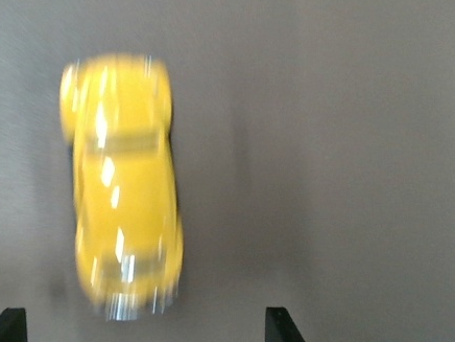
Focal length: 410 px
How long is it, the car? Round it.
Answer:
Around 5 inches.
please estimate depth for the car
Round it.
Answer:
Around 6 inches.
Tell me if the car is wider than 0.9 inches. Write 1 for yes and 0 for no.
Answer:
1
